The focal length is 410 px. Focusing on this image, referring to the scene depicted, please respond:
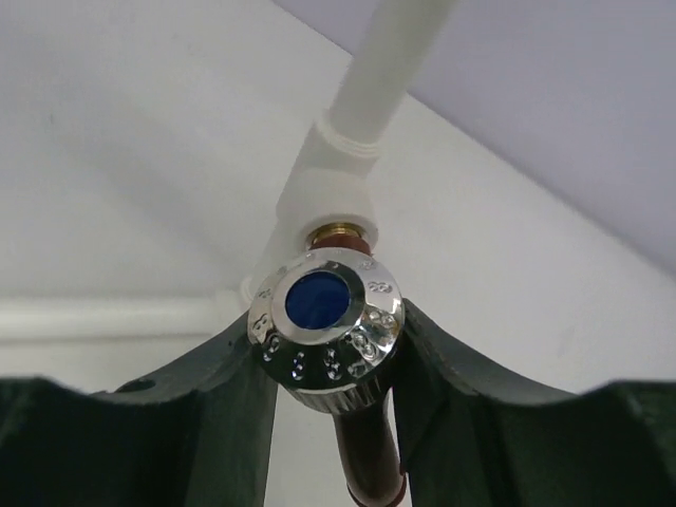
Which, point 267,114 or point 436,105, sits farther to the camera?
point 436,105

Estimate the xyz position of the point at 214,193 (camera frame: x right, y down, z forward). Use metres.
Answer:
(-0.112, -0.055, 0.380)

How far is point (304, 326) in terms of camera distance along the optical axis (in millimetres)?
111

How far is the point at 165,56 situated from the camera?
0.48 meters

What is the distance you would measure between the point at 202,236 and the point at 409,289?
0.645 feet

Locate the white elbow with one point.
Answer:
(327,201)

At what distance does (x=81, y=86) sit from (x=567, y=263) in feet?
1.92

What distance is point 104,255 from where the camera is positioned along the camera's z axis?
1.006 ft

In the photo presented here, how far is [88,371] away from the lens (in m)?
0.26

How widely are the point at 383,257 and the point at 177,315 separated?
0.20 meters

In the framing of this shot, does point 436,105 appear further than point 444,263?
Yes

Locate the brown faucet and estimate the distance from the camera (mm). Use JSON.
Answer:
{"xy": [325, 306], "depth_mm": 112}

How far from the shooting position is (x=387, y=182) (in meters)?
0.49

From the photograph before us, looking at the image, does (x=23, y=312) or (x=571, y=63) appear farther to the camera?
(x=571, y=63)

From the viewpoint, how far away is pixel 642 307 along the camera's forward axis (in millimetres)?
523

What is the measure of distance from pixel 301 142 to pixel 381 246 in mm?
158

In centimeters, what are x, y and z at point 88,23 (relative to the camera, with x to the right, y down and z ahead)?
(-27.9, -25.8, 46.3)

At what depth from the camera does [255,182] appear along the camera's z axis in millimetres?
408

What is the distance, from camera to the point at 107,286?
0.29 metres
